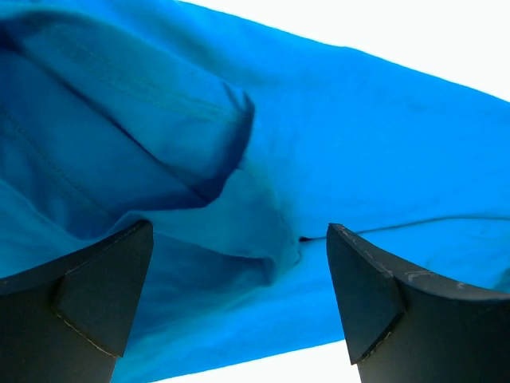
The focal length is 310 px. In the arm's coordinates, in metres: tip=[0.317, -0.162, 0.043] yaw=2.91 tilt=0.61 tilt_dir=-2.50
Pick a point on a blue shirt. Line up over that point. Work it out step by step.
Blue shirt: pixel (335, 135)
Going straight down, the gripper lands at: (220, 208)
Error right in the picture ≈ 0.073 m
Error up in the picture ≈ 0.032 m
Picture right, in the arm's axes = (cos(yaw), sin(yaw)) = (cos(2.91), sin(2.91)) = (-0.973, 0.230)
Picture up, in the arm's axes = (-sin(yaw), cos(yaw)) = (-0.230, -0.973)
Move = error right × picture right + error up × picture up = 0.073 × (-0.973, 0.230) + 0.032 × (-0.230, -0.973) = (-0.078, -0.014) m
Target = tip + move = (0.317, -0.162) + (-0.078, -0.014) = (0.239, -0.176) m
Distance to move = √((-0.078)² + (-0.014)²) = 0.079 m
Lined up before moving (within 0.02 m)? 0.079 ≥ 0.02, so no
